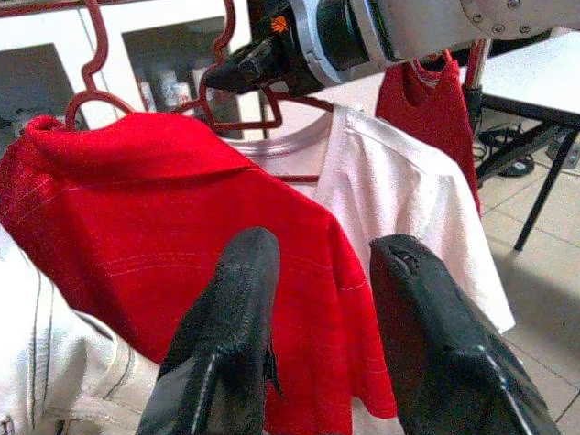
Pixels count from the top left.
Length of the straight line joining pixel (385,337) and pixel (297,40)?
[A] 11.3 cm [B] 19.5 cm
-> [B] 19.5 cm
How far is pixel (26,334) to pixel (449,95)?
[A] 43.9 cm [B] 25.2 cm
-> [A] 43.9 cm
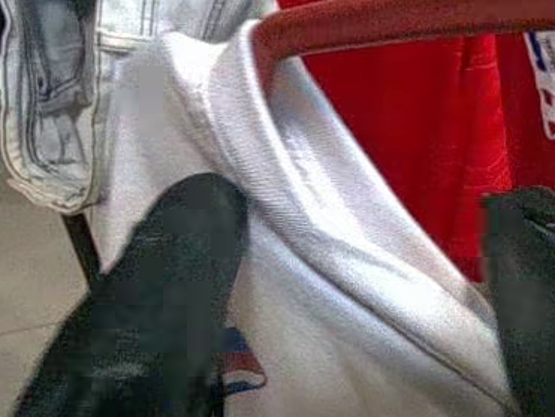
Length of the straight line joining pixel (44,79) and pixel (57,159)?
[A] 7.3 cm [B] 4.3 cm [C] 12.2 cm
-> [A] 7.3 cm
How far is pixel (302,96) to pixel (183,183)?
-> 2.3 cm
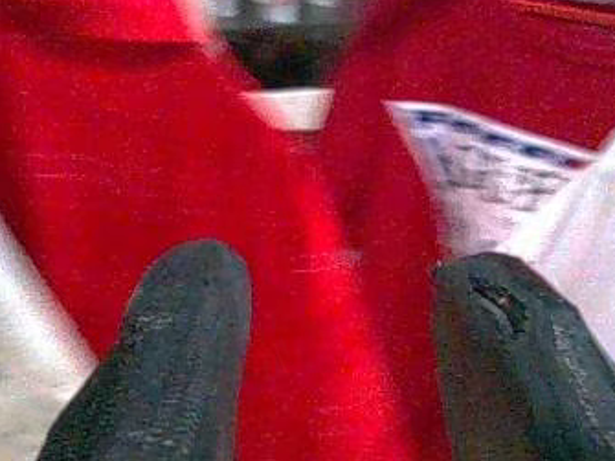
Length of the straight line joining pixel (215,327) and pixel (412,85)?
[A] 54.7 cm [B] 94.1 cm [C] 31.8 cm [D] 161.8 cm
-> [A] 54.7 cm
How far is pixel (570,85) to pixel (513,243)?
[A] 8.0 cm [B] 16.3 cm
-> [B] 16.3 cm
